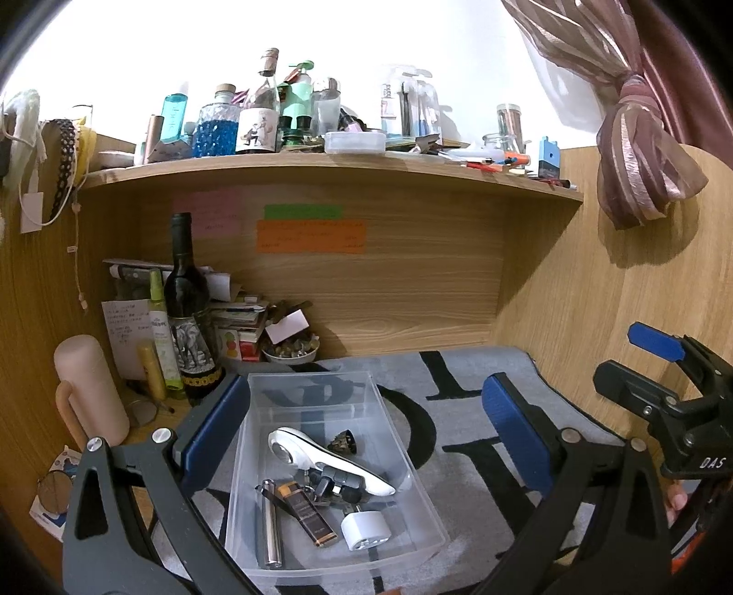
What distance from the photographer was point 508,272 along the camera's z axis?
57.3cm

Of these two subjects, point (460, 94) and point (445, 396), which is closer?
point (445, 396)

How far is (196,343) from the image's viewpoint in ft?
1.076

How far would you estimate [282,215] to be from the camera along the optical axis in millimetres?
485

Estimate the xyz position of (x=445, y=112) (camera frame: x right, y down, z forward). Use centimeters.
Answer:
(16.9, -39.1, 49.0)

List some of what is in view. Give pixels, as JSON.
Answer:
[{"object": "cluttered shelf", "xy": [320, 171]}]

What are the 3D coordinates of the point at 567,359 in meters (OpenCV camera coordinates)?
(0.352, 0.111, 0.392)

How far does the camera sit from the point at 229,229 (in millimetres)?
472

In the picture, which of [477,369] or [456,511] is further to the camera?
[477,369]

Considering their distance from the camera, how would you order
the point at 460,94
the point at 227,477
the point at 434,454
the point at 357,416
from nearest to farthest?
the point at 227,477
the point at 434,454
the point at 357,416
the point at 460,94

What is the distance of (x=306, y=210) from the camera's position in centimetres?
49.1

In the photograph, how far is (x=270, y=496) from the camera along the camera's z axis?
21.7 cm

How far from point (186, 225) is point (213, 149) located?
10.4cm

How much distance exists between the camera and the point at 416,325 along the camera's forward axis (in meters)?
0.600

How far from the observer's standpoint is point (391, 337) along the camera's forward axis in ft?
1.956

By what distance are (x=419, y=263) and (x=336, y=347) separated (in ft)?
0.797

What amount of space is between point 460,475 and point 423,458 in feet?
0.174

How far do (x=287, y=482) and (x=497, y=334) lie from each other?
0.550 metres
